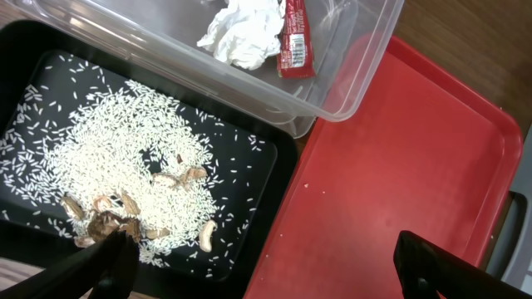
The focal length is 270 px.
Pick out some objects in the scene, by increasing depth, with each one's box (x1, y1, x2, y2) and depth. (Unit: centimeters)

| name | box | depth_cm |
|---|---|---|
| dried mushroom piece | [61, 196, 85, 220] | 25.1 |
| dried mushroom piece | [87, 212, 124, 242] | 25.5 |
| dried mushroom piece | [93, 195, 112, 213] | 25.8 |
| crumpled white tissue | [197, 0, 286, 70] | 25.9 |
| dried mushroom piece | [121, 191, 140, 215] | 26.3 |
| dried mushroom piece | [145, 228, 170, 240] | 27.2 |
| dried mushroom piece | [152, 173, 180, 189] | 27.2 |
| red snack wrapper | [278, 0, 316, 78] | 28.1 |
| dried mushroom piece | [186, 167, 208, 180] | 28.2 |
| dried mushroom piece | [199, 219, 217, 252] | 28.3 |
| black tray | [0, 21, 297, 297] | 30.1 |
| clear plastic container | [7, 0, 404, 137] | 31.2 |
| red plastic tray | [246, 39, 522, 299] | 35.4 |

